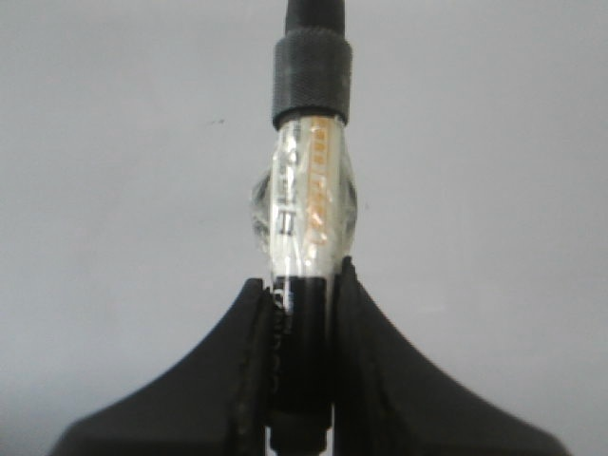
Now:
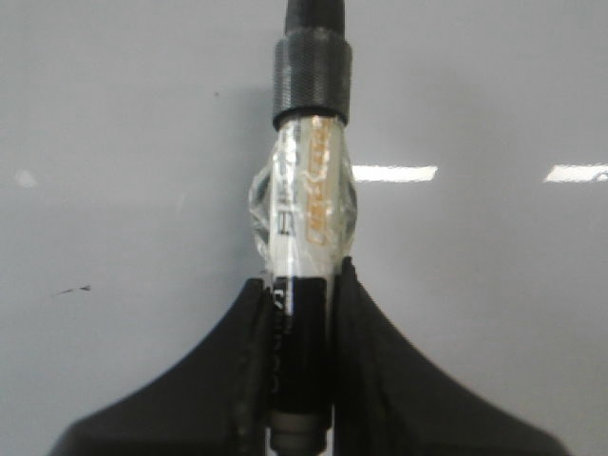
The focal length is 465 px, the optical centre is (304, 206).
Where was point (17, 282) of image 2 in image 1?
[188, 114]
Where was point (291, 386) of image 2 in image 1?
moved
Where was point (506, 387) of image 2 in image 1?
[456, 174]
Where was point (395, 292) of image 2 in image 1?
[395, 120]
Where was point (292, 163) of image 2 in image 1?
moved
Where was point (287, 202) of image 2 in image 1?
moved
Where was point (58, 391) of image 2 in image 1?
[214, 170]
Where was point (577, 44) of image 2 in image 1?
out of view
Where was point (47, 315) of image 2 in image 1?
[204, 132]
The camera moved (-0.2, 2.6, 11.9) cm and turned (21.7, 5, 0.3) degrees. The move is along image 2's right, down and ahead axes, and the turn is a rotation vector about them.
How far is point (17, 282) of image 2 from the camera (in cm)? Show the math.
Match in image 1: (188, 114)
Lens distortion: small
Without the rotation = (188, 114) rotated by (-21.7, -5, -0.3) degrees = (144, 293)
Disparity in x = 144 - 17 = 127 px
Pixels from centre = 144 - 304 = -160 px
Depth = (focal length × move right - pixels from centre × move ahead) / disparity = (465 × (-0.2) - (-160) × 11.9) / 127 = (-93 - (-1904)) / 127 = 1811 / 127 = 14.3 cm
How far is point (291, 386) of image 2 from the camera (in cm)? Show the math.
Match in image 1: it moved, so can't triangulate
Depth by eye ≈ 10.6 cm
